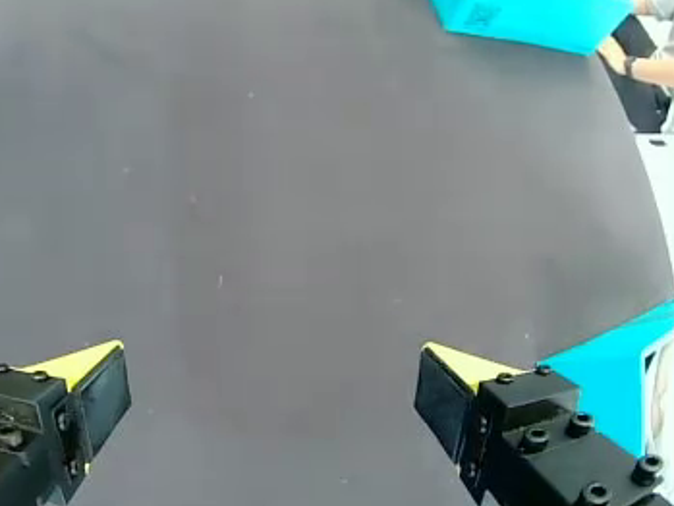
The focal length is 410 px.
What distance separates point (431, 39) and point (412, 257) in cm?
28.1

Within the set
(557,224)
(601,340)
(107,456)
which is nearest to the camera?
(107,456)

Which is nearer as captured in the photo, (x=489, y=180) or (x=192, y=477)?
(x=192, y=477)

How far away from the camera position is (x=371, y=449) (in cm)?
32.6

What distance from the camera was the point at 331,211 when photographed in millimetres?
366

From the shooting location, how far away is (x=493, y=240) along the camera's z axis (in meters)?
0.399

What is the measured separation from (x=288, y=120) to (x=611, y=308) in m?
0.443

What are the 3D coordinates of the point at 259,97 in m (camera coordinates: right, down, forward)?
(-0.074, -0.154, 0.377)

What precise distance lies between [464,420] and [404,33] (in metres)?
0.469

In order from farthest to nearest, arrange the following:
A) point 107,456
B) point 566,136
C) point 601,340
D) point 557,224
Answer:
point 566,136
point 557,224
point 601,340
point 107,456

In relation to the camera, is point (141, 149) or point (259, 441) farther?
point (141, 149)

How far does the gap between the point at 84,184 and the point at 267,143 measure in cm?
17.9

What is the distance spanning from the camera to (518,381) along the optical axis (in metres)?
0.083

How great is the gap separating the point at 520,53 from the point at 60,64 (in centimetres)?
59.4

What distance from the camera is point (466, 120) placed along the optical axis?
0.428 m

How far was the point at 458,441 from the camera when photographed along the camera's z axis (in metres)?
0.090

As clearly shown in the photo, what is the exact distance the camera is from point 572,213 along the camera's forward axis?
43.6 centimetres

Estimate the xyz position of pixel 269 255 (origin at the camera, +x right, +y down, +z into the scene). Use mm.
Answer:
(-57, 3, 344)

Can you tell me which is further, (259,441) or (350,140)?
(350,140)

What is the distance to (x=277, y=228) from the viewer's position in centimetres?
35.1

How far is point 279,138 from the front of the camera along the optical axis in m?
0.371

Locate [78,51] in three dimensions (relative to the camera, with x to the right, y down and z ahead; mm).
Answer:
(-283, -220, 342)

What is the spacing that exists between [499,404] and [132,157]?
1.181 feet
